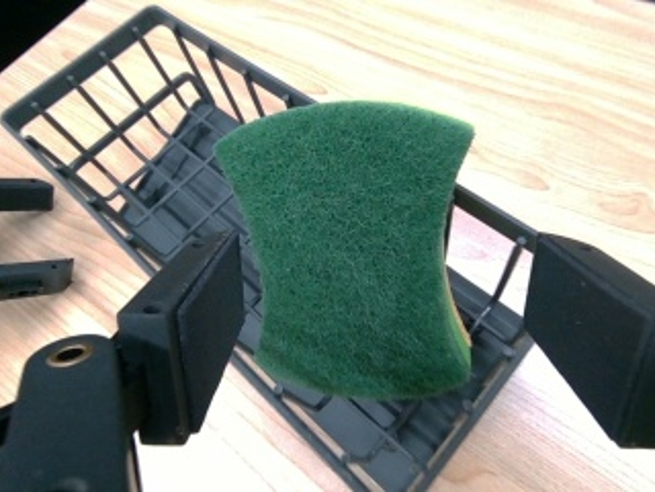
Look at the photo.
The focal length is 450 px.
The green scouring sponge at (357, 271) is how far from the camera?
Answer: Roughly 0.137 m from the viewpoint.
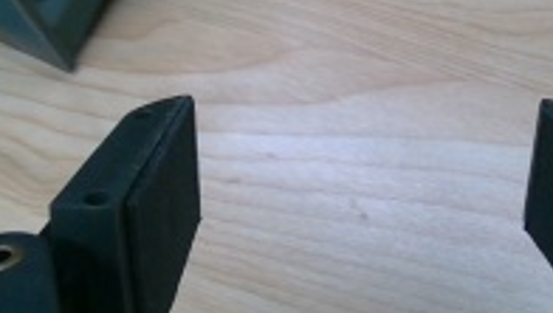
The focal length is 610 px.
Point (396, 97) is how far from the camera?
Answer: Roughly 0.193 m from the viewpoint.
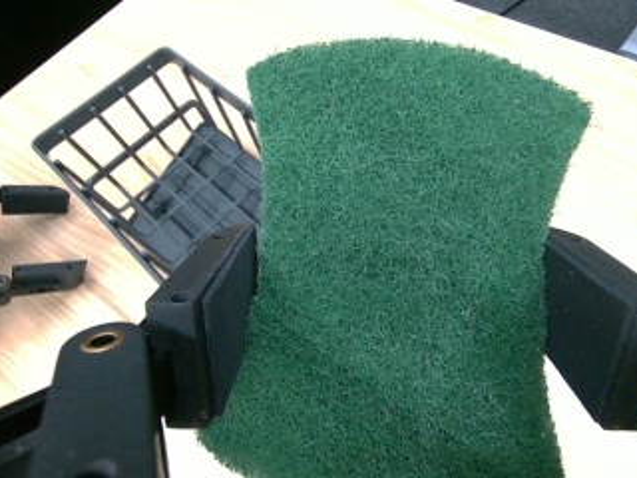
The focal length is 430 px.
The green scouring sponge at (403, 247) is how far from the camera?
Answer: Roughly 0.085 m from the viewpoint.
